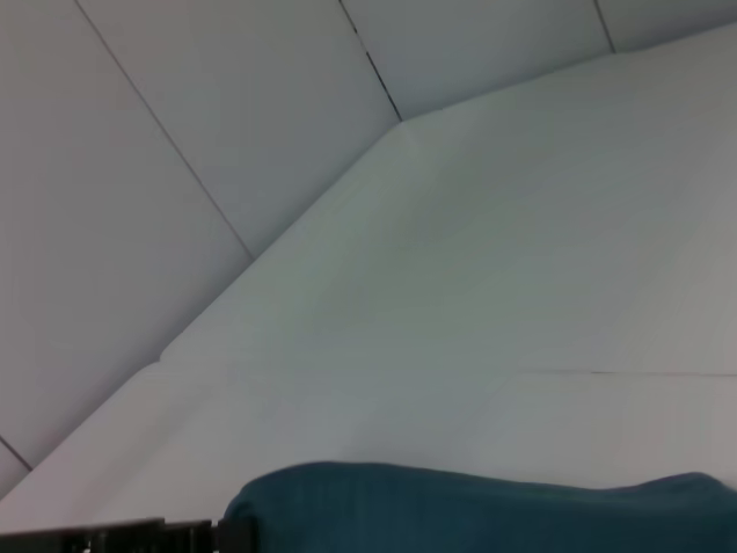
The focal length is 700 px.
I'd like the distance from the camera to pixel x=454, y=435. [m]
0.454 m, roughly.

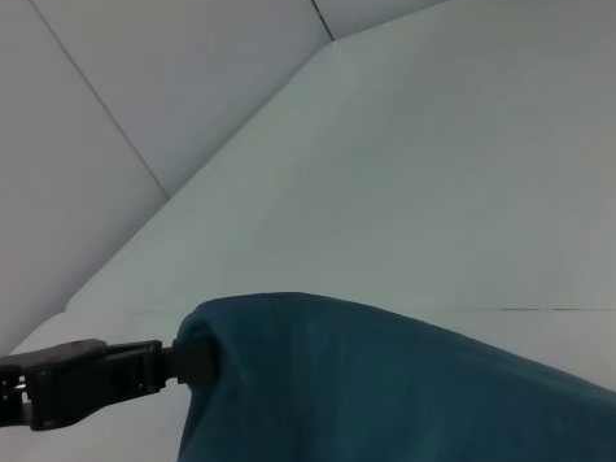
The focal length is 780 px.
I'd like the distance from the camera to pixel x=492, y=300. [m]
0.470 m, roughly.

